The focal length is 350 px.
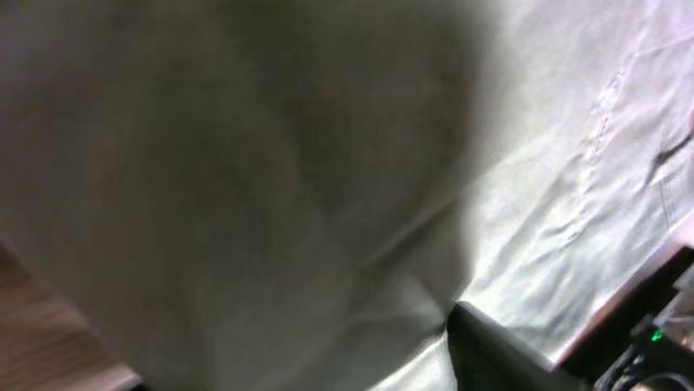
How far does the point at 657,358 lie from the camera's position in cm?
36.4

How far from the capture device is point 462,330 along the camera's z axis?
77mm

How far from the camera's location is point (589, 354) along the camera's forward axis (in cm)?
35.6

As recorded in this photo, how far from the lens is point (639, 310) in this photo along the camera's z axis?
39.9 cm

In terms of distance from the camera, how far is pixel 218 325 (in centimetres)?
8.8

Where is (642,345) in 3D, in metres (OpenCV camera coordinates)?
(0.311, 0.159, 0.370)

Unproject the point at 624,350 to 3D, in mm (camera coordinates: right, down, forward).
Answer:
(282, 158, 358)

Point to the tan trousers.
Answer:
(271,164)

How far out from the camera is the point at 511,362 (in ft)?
0.217

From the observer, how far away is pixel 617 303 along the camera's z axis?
0.375 meters

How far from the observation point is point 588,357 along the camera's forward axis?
354 mm

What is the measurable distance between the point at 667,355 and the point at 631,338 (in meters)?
0.034
